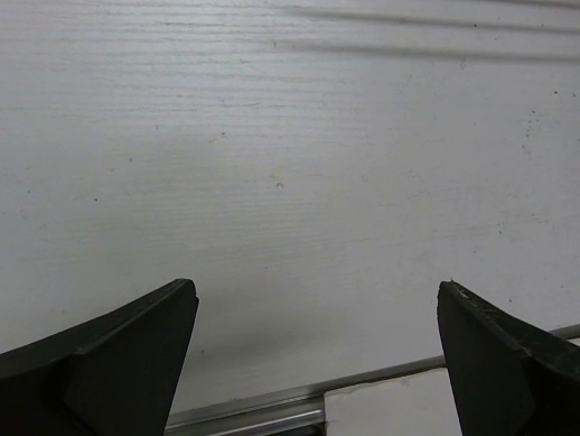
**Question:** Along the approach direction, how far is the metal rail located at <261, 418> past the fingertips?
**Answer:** 0.4 in more.

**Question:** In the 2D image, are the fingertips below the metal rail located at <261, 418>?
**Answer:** No.

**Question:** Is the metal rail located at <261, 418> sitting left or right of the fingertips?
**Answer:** Left for the metal rail located at <261, 418>.

